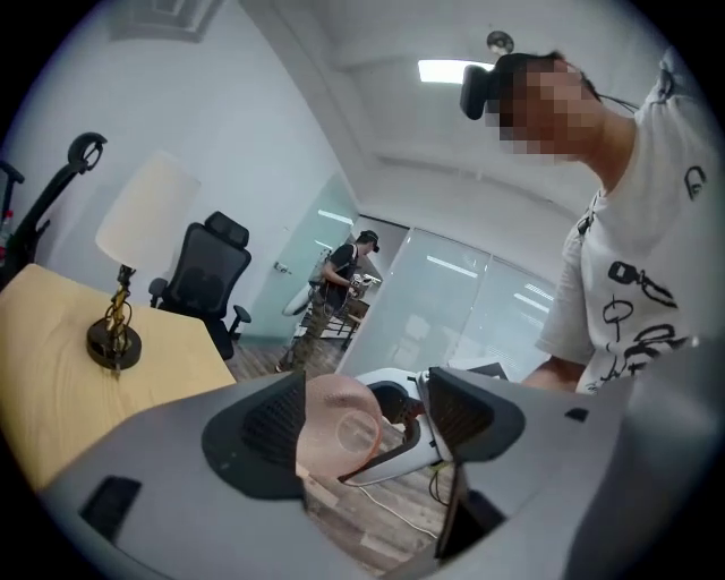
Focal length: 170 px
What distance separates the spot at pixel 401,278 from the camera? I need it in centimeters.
208.6 centimeters

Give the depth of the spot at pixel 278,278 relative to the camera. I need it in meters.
1.813 meters

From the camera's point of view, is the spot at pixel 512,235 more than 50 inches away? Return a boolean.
True

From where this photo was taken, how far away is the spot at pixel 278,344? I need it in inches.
85.4 inches

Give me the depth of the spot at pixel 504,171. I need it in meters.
1.547 meters

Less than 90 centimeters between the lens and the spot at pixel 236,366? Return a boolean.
False

